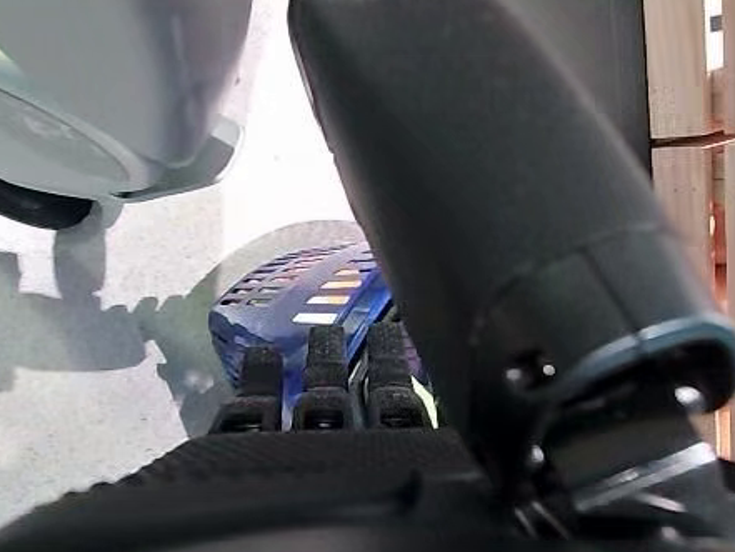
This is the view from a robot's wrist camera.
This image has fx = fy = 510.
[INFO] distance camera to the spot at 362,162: 0.074 m
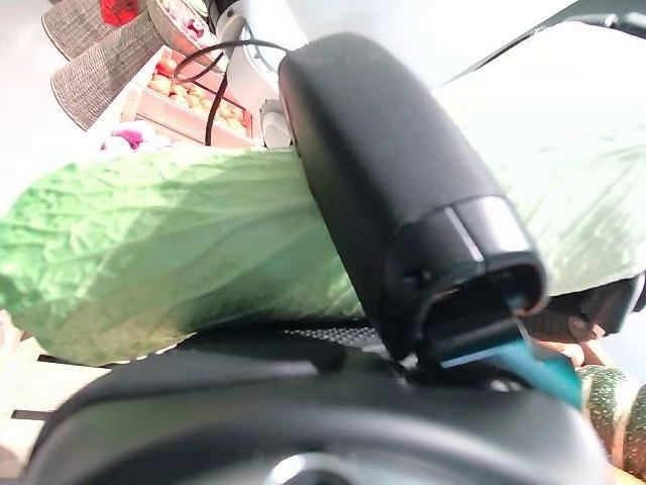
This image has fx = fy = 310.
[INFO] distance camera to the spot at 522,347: 0.056 m
